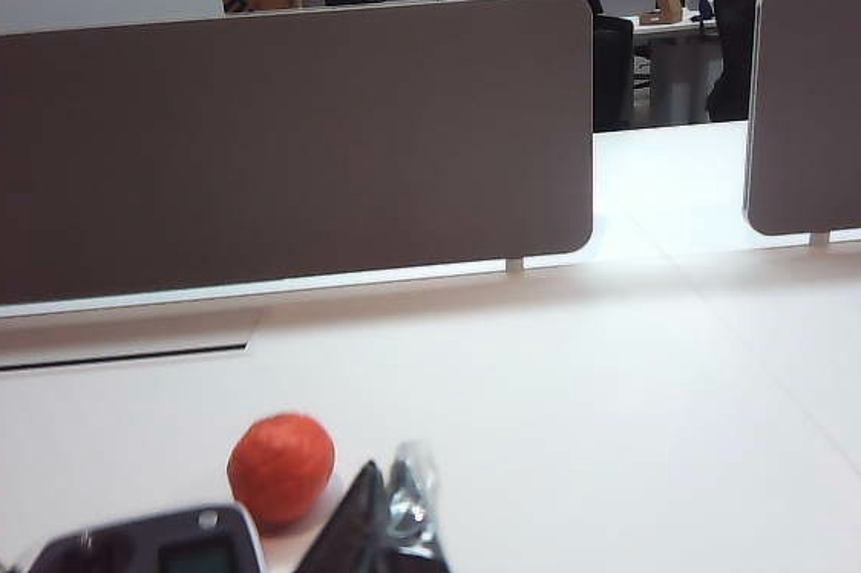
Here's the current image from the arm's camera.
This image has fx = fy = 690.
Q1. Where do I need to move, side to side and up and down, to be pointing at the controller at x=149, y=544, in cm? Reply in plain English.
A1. Just 18.7 centimetres to the left and 32.9 centimetres down.

